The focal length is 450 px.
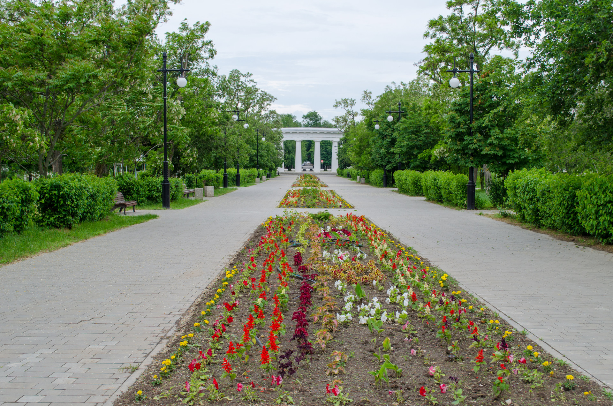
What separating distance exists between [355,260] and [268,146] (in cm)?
5082

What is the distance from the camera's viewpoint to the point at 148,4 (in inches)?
659

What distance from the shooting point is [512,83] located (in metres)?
14.1

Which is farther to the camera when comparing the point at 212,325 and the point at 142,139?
the point at 142,139

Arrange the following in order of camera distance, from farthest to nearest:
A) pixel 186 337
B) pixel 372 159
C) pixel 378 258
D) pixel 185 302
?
pixel 372 159 → pixel 378 258 → pixel 185 302 → pixel 186 337

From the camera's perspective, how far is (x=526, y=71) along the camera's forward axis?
34.3 ft

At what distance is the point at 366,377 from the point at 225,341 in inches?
55.4

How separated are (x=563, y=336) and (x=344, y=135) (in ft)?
182

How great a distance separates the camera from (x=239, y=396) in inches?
129

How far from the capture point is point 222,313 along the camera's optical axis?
4.87m

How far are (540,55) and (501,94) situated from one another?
317 inches

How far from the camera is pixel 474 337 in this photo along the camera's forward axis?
13.5 ft

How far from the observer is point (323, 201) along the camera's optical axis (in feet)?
65.0

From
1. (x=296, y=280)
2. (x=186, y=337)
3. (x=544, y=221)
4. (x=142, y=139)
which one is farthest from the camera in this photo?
(x=142, y=139)

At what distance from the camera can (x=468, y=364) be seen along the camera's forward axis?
12.4 ft

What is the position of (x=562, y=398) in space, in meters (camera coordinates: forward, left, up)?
(3.16, -1.81, -1.38)

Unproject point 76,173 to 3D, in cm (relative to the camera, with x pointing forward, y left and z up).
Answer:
(1196, 615, 80)

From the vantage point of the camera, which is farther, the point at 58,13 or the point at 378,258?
the point at 58,13

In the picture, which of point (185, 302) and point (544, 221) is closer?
point (185, 302)

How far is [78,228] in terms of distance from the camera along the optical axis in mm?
10820

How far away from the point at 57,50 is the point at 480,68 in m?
25.0

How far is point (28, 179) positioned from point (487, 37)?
27934 mm

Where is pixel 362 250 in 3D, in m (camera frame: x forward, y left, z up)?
(8.81, -1.11, -0.94)
